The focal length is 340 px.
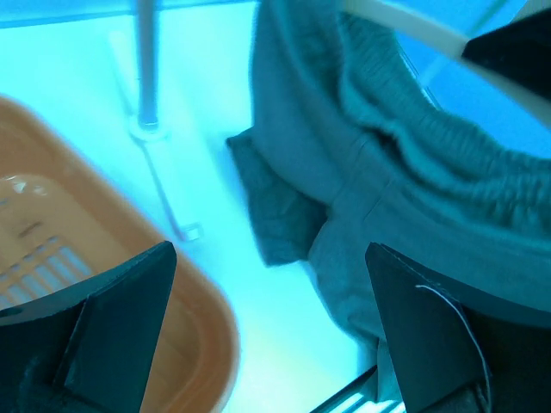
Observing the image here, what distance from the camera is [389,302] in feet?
0.420

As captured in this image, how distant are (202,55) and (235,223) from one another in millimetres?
323

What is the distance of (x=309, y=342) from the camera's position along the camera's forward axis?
1.561 feet

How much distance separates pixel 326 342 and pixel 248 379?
0.122 m

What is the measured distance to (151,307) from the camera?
12.4 centimetres

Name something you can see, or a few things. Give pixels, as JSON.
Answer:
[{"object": "thick waistband", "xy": [413, 146]}]

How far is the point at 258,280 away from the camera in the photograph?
487 mm

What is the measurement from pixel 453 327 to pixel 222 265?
0.419 metres

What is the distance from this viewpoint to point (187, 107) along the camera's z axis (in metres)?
0.555

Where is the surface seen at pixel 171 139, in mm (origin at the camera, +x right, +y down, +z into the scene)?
(-165, -110, 527)

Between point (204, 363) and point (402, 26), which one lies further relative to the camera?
point (204, 363)

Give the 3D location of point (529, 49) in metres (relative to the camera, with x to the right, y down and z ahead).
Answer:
(0.145, -0.092, 0.191)

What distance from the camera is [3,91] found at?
48.0 cm

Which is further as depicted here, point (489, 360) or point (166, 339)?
point (166, 339)

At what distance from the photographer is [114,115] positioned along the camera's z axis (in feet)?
1.683

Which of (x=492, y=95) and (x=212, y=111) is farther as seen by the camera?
(x=492, y=95)

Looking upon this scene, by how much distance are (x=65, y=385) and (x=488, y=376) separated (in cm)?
9.2

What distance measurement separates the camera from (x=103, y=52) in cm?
54.7
